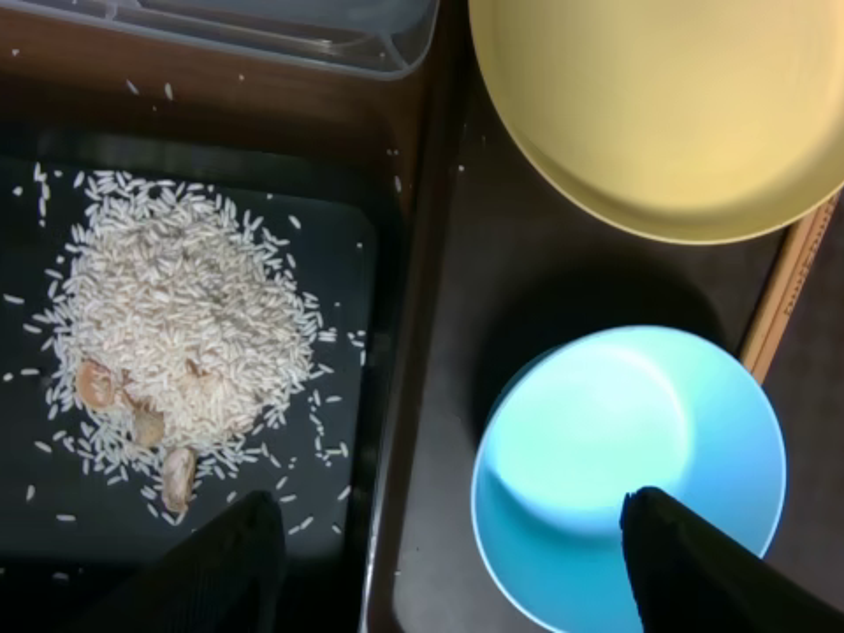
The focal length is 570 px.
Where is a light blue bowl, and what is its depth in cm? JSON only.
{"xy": [639, 410], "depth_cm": 25.0}
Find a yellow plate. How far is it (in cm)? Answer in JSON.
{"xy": [697, 111], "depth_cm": 24.1}
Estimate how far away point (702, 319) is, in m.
0.252
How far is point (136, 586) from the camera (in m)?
0.065
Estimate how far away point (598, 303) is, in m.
0.245
